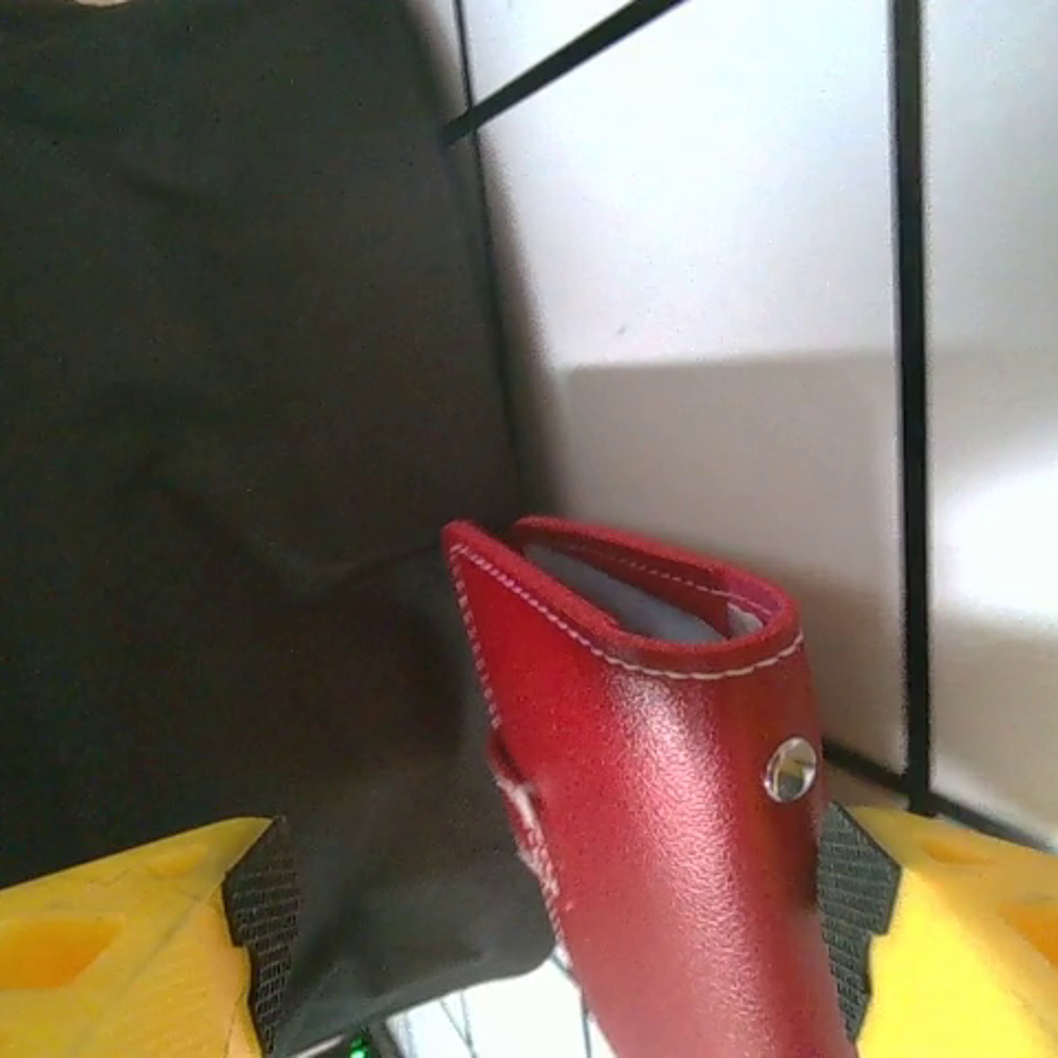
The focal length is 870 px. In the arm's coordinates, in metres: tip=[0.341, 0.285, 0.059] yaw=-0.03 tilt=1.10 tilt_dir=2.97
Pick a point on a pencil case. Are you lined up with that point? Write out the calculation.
Pencil case: pixel (660, 816)
Spot straight below the gripper: (673, 816)
Error right in the picture ≈ -0.002 m
Error up in the picture ≈ -0.001 m
Picture right, in the arm's axes = (cos(yaw), sin(yaw)) = (cos(-0.03), sin(-0.03)) = (1.000, -0.030)
Picture up, in the arm's axes = (-sin(yaw), cos(yaw)) = (0.030, 1.000)
Move = error right × picture right + error up × picture up = -0.002 × (1.000, -0.030) + (-0.001) × (0.030, 1.000) = (-0.002, -0.001) m
New position = tip + move = (0.341, 0.285) + (-0.002, -0.001) = (0.339, 0.284) m
Length of the move = √((-0.002)² + (-0.001)²) = 0.002 m
Lined up (within 0.02 m)? 0.002 < 0.02, so yes
